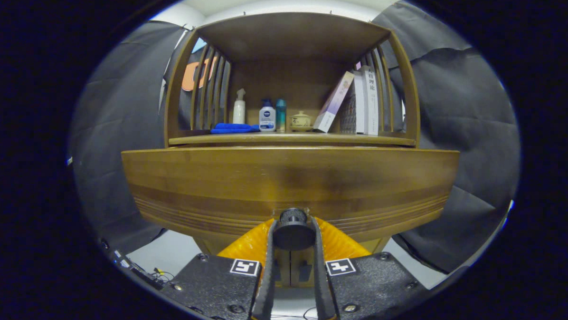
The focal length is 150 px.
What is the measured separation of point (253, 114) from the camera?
1.883 ft

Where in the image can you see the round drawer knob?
(292, 228)

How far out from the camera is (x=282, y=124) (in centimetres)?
55.6

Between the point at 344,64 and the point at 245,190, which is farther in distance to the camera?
the point at 344,64

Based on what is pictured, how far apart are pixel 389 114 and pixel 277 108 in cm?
38.1

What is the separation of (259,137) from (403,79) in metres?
0.358

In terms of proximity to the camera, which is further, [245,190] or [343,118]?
[343,118]

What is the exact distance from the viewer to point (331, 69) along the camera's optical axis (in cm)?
51.2

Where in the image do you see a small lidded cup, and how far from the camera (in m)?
(300, 120), 0.495 m

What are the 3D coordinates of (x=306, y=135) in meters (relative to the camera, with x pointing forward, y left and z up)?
(0.241, -0.036, 0.045)

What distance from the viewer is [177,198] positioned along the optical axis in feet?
0.478

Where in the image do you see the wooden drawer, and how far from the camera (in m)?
[292, 181], 0.136 m

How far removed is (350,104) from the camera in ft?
1.417

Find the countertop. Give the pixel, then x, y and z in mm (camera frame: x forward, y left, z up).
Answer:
(292,139), at (240, -13, 37)

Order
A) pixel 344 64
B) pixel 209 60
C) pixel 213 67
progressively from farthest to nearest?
pixel 344 64 → pixel 213 67 → pixel 209 60

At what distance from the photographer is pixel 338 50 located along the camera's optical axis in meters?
0.389

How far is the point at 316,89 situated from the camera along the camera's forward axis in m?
0.538

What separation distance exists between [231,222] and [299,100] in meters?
0.544

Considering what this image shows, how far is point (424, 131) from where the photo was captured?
1.900 feet

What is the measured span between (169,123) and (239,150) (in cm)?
25.7

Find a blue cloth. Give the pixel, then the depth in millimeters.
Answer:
(233,127), 448 millimeters

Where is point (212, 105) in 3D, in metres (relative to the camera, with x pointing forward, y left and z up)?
(0.439, 0.244, 0.205)
